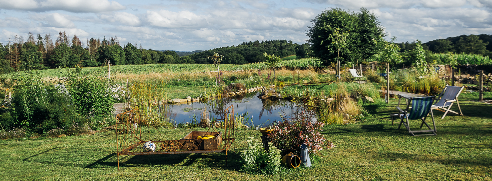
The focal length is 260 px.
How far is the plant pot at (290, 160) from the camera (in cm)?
386.7
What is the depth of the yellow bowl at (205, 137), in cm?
432.0
